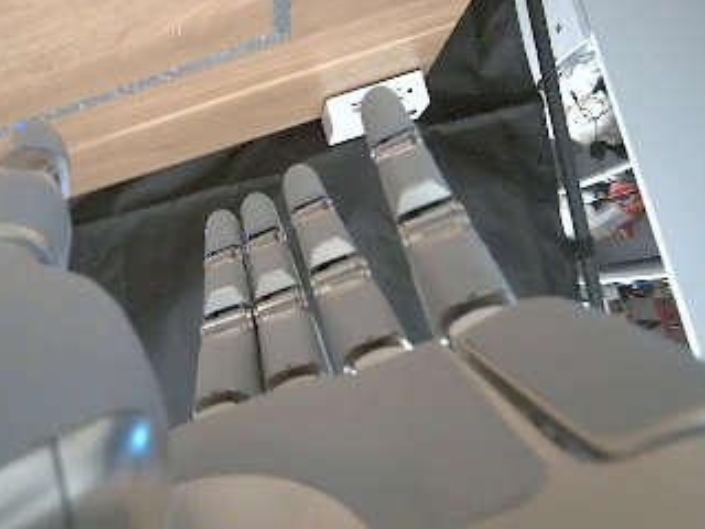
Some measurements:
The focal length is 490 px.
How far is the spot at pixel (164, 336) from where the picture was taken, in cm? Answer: The depth is 71.5 centimetres.
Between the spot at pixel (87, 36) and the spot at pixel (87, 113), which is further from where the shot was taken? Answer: The spot at pixel (87, 113), I'd say.
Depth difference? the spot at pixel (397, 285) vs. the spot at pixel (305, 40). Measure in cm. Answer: 22.6 centimetres more distance.
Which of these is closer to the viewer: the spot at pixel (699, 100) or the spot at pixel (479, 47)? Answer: I'd say the spot at pixel (479, 47).
